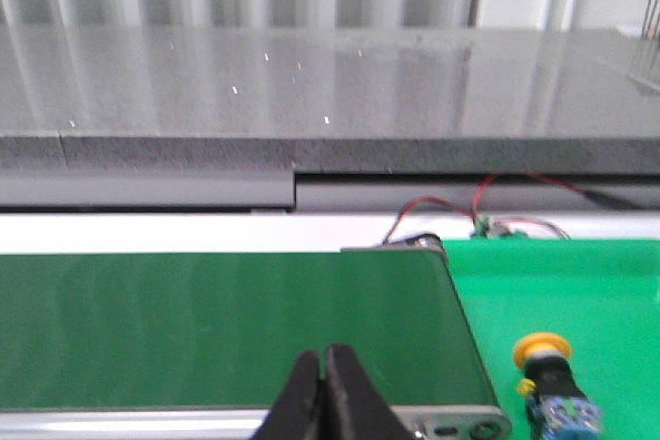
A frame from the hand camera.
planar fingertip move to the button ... 13.8 cm to the right and 13.3 cm down.
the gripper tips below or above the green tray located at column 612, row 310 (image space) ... Below.
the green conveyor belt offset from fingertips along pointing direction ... 19.5 cm.
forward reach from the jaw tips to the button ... 18.5 cm.
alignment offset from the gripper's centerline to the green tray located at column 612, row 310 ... 23.5 cm to the right and 14.1 cm down.
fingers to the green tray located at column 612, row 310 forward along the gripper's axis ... 30.8 cm.
